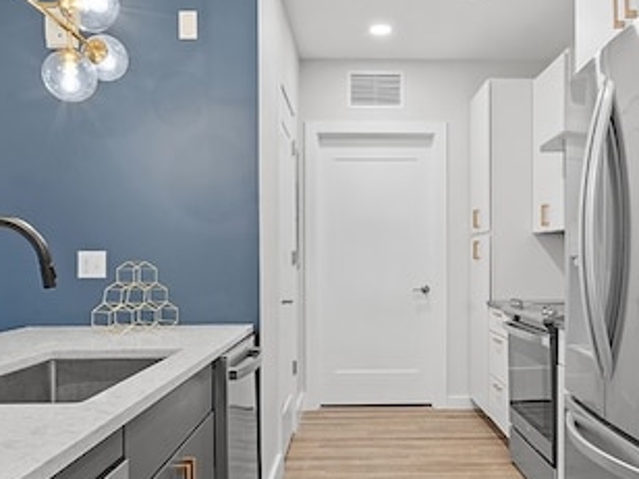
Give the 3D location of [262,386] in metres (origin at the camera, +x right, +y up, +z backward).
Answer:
(-0.23, -0.62, -2.97)

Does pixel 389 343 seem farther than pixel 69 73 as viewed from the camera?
Yes

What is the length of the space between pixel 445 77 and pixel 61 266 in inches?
135

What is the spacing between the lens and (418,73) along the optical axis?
17.7 feet

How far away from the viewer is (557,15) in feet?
14.2

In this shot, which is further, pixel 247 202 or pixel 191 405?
pixel 247 202

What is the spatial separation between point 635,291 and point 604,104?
0.48 m

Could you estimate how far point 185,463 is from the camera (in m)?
1.78

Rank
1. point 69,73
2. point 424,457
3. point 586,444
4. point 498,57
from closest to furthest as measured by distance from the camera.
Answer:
point 586,444 < point 69,73 < point 424,457 < point 498,57

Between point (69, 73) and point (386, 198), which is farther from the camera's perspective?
point (386, 198)

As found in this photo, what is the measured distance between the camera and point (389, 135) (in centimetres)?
538

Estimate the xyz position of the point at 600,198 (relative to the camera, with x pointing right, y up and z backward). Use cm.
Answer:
(73, 11, -177)

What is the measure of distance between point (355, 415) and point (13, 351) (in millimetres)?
3354

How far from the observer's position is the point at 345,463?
3.92m

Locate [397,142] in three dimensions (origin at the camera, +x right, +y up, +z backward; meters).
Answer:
(0.61, 0.75, -5.44)

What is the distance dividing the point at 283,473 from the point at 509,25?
310 centimetres

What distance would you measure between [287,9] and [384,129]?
1.34 metres

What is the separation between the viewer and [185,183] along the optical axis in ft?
9.71

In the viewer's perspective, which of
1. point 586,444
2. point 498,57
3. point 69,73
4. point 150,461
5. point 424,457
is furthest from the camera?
point 498,57

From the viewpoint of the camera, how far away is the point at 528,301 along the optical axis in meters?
4.48

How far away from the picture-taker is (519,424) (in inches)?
144

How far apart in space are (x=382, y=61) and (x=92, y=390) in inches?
153

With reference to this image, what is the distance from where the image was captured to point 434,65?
5395 millimetres
